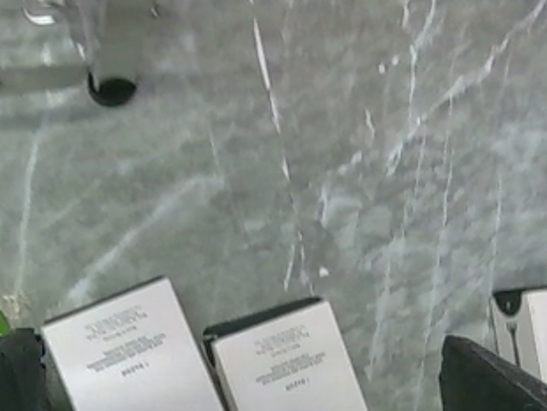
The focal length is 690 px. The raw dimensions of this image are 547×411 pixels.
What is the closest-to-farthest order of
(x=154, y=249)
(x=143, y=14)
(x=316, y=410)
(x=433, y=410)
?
1. (x=143, y=14)
2. (x=316, y=410)
3. (x=154, y=249)
4. (x=433, y=410)

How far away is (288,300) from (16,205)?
13.7 centimetres

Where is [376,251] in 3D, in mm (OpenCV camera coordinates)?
(55, 25, 366)

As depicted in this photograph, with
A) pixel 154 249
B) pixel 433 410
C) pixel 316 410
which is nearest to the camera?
pixel 316 410

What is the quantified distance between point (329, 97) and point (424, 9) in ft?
0.282

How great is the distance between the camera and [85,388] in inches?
10.74

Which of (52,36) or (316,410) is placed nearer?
(316,410)

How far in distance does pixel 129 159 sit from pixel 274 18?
113 mm

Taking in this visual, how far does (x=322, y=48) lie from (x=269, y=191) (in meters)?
0.088

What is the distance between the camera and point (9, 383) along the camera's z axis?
0.127m

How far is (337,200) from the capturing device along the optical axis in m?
0.365

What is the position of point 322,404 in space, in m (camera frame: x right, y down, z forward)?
(0.022, 0.089, 0.301)

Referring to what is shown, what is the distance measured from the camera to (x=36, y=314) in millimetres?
306

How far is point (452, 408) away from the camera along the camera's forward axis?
5.37 inches

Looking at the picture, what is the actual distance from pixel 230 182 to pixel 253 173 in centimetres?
1.3

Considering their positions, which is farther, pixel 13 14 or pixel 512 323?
pixel 512 323

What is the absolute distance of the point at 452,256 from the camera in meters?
0.379

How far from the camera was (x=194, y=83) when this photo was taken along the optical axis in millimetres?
356

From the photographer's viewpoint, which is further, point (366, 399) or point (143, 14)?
point (366, 399)

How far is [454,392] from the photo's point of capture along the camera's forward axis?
135 mm

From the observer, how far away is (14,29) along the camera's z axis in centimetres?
33.4

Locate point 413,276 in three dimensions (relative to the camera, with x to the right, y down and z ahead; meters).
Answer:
(0.075, 0.038, 0.369)

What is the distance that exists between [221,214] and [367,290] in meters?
0.086
